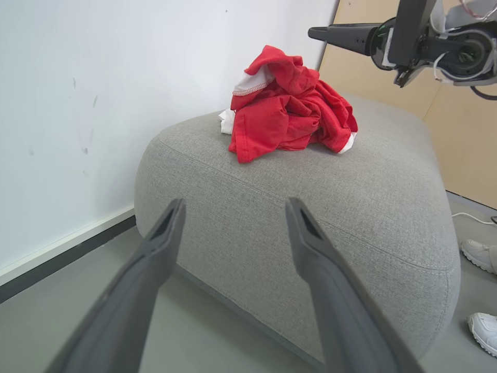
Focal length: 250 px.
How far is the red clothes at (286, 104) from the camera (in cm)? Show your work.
Actual span ≈ 15.2 cm
Endpoints: (281, 50), (291, 150)
Span in pixels = √((291 - 281)² + (150 - 50)²) = 100 px
Depth = focal length × actual span / span in pixels = 250 × 15.2 / 100 = 38.0 cm
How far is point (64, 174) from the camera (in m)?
0.471
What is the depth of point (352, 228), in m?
0.333
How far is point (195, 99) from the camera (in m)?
0.695
